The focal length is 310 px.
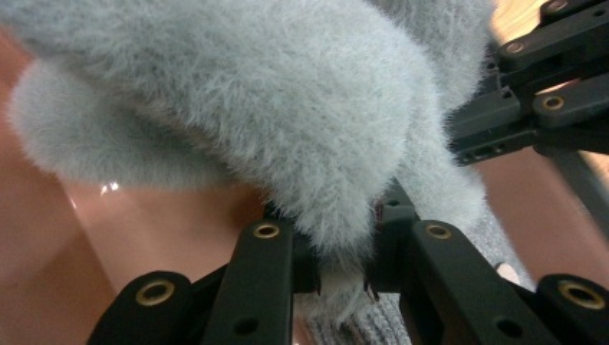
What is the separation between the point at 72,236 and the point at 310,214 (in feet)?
0.425

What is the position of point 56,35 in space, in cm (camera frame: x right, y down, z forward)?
(-5.3, -2.9, 6.6)

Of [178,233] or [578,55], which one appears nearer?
[578,55]

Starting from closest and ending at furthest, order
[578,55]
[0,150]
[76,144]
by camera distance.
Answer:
1. [76,144]
2. [578,55]
3. [0,150]

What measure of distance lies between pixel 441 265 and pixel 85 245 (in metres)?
0.156

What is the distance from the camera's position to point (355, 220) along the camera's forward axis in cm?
8.1

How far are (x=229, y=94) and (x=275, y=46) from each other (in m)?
0.016

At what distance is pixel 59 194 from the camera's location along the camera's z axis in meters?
0.148

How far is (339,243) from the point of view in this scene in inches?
3.22

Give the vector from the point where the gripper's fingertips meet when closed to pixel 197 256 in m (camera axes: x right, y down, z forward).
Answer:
(-0.064, 0.035, 0.044)

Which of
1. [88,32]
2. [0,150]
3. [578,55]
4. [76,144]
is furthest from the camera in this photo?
[0,150]

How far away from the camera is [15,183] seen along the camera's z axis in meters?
0.145

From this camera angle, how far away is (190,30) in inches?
2.73

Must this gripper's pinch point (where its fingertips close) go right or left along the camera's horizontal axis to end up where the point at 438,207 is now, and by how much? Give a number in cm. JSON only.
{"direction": "right", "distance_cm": 3.3}

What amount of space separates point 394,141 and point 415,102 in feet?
0.050

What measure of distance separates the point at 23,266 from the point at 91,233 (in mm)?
27

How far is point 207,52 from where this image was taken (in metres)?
0.071

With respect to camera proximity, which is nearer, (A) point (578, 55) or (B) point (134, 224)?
(A) point (578, 55)

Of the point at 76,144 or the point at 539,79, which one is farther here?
the point at 539,79

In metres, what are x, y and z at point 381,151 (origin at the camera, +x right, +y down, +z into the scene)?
(0.020, -0.006, 0.083)

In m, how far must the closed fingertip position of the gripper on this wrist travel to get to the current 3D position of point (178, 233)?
0.089

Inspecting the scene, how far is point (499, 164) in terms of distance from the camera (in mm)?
226

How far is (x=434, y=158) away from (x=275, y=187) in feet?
0.161

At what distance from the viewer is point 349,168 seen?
0.261ft

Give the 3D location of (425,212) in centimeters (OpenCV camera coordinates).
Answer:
(3.8, 1.2, 9.8)

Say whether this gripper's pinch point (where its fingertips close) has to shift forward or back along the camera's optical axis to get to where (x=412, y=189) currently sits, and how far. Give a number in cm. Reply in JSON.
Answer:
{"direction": "back", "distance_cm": 1.9}

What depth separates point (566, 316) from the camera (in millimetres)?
50
